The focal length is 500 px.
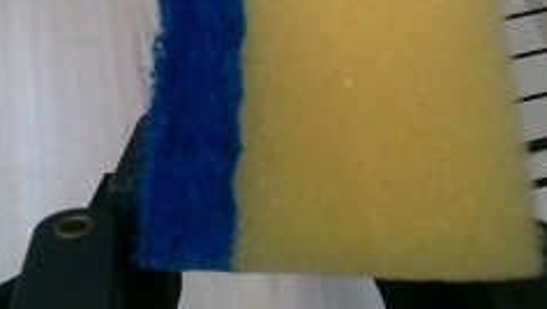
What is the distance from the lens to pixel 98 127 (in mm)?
226

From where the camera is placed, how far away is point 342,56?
0.061 metres

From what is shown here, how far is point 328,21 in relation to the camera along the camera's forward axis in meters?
0.061

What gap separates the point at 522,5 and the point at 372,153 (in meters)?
0.242

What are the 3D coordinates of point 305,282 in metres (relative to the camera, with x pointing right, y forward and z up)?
(0.013, 0.221, -0.054)

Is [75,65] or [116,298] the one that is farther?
[75,65]

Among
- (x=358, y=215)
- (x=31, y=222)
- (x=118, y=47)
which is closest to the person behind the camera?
(x=358, y=215)

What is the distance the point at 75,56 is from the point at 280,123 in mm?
203

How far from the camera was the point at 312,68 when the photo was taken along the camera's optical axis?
0.060 metres

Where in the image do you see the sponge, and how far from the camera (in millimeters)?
(354, 49), 61 millimeters

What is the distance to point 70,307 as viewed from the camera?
0.193ft

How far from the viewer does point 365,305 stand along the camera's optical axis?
0.222 m

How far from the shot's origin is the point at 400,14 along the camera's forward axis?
0.202ft

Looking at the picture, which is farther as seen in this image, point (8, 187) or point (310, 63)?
point (8, 187)

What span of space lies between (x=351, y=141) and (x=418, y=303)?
3.2cm

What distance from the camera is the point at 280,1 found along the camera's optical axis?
61mm

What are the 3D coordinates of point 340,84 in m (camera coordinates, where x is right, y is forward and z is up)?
(0.008, 0.060, 0.008)
